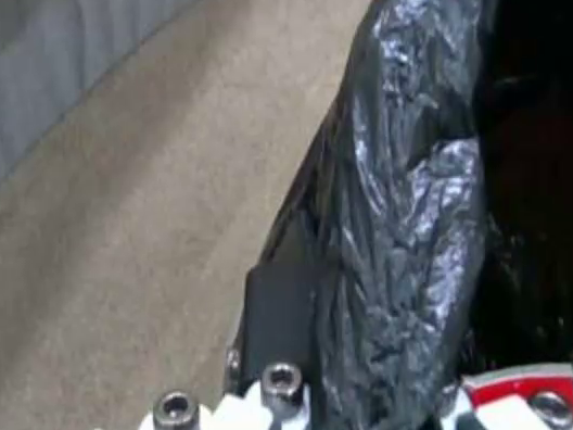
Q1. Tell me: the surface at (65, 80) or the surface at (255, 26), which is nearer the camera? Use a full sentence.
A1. Checking the surface at (65, 80) against the surface at (255, 26), the one with less depth is the surface at (65, 80).

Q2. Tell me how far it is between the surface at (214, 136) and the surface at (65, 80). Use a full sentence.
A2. The distance from the surface at (214, 136) to the surface at (65, 80) is 15.4 centimetres.

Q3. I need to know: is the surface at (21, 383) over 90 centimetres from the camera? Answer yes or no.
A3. No.

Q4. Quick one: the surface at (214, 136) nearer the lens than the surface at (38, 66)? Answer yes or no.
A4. No.

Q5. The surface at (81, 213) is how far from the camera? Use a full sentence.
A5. The distance between the lens and the surface at (81, 213) is 50.6 centimetres.

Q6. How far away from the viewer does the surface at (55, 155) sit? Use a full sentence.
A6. The camera sees the surface at (55, 155) at a depth of 53.0 centimetres.

